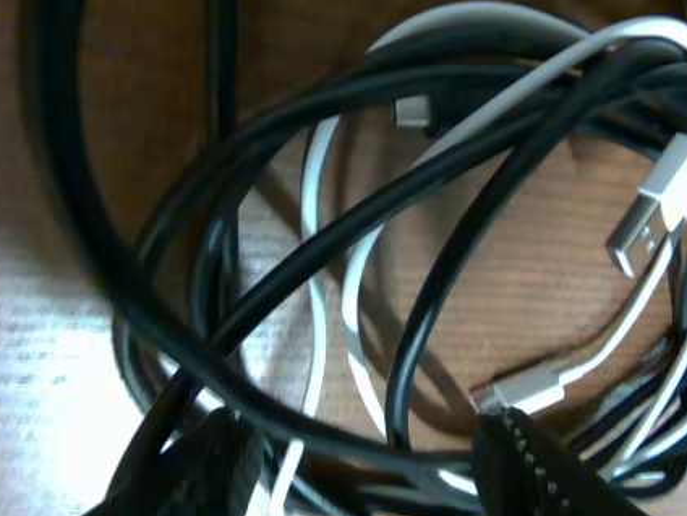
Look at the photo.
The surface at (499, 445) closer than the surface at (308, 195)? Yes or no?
yes
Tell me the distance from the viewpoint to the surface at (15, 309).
roughly 3.8 inches
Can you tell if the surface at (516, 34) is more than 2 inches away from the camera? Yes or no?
yes
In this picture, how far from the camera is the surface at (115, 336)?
roughly 4.1 inches
